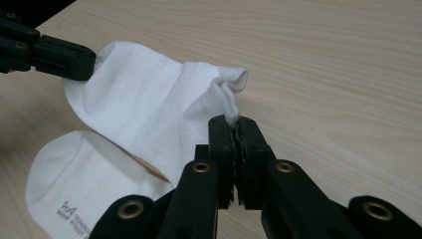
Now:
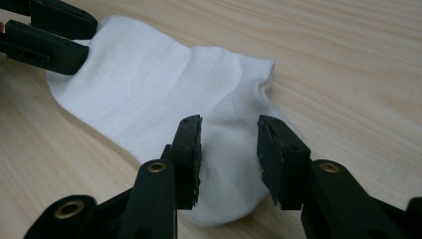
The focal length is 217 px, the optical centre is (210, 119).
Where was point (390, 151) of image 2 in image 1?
[336, 173]
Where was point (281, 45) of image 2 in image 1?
[258, 97]
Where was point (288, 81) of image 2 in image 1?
[264, 124]
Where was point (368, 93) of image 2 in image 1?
[321, 131]
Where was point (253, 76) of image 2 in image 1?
hidden
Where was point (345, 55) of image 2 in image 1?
[305, 103]
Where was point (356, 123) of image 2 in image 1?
[313, 154]
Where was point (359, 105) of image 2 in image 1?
[315, 140]
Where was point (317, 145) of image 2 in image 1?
hidden
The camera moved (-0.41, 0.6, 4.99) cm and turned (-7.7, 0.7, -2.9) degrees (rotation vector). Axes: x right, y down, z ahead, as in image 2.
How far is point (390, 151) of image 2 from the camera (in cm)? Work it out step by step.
Match in image 1: (336, 173)
Lens distortion: small
Corrected for the turn = (336, 173) rotated by (7.7, -0.7, 2.9) degrees = (327, 149)
Parallax in x = 327 - 390 = -63 px
Pixels from centre = 327 - 210 = 117 px
Depth = (focal length · move right - pixels from centre · move ahead) / parallax = (217 · (-0.41) - 117 · 4.99) / (-63) = (-88.97 - 583.83) / (-63) = -672.8 / (-63) = 10.7 cm
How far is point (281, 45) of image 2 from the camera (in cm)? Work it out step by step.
Match in image 1: (258, 97)
Lens distortion: small
Corrected for the turn = (258, 97) rotated by (7.7, -0.7, 2.9) degrees = (258, 70)
Parallax in y = 70 - 45 = 25 px
Pixels from centre = 70 - 119 = -49 px
Depth = (focal length · move down - pixels from centre · move ahead) / parallax = (217 · 0.6 - (-49) · 4.99) / 25 = (130.2 - (-244.51)) / 25 = 374.71 / 25 = 15.0 cm
